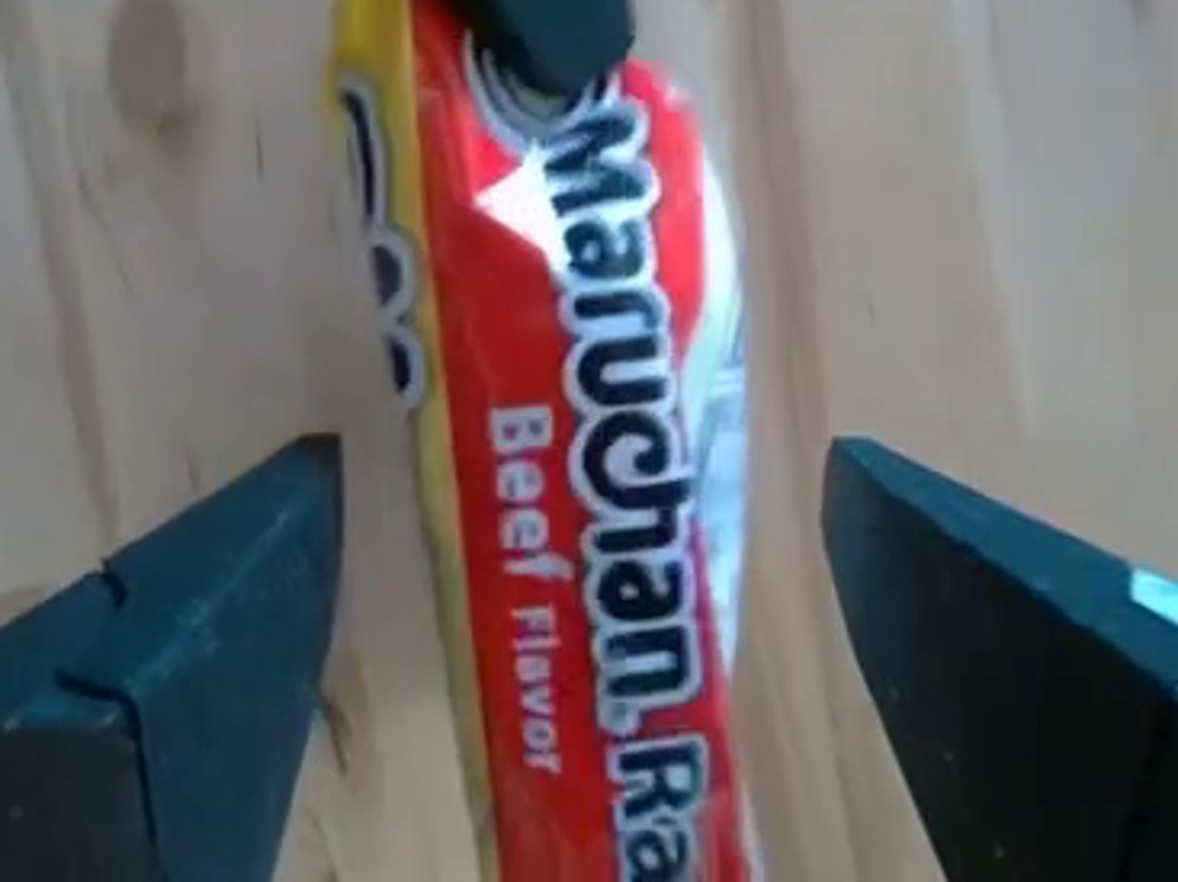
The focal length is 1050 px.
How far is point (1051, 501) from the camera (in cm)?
19.3
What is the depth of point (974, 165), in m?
0.19
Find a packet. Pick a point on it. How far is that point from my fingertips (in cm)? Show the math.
Where the fingertips would meet: at (590, 484), depth ~ 10.9 cm
Packet: at (547, 213), depth ~ 9.0 cm
Forward = object depth - fingertip depth = 9.0 - 10.9 = -1.9 cm
Right of the fingertips ~ -0.6 cm
Down from the fingertips ~ -2.7 cm
Total distance = sqrt(forward**2 + right**2 + down**2) = sqrt((-1.9)**2 + (-0.6)**2 + (-2.7)**2) = 3.4 cm
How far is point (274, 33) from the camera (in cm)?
20.7
